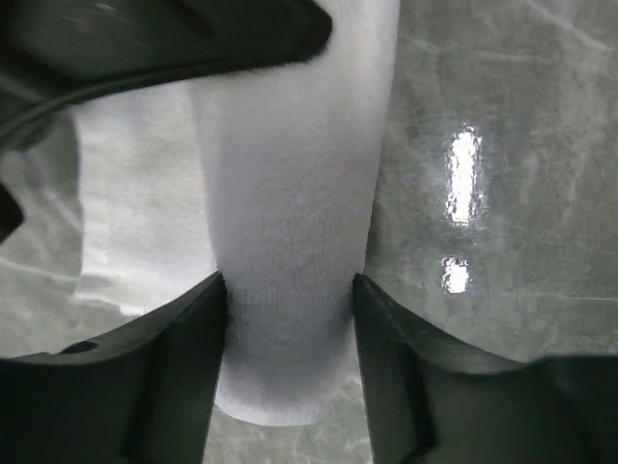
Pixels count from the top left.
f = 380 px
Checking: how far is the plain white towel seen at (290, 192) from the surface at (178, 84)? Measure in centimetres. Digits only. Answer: 8.5
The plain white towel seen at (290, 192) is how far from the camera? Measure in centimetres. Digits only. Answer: 12.9
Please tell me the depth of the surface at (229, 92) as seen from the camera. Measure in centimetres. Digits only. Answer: 12.7
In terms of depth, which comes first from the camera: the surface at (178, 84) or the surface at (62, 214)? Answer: surface at (178, 84)
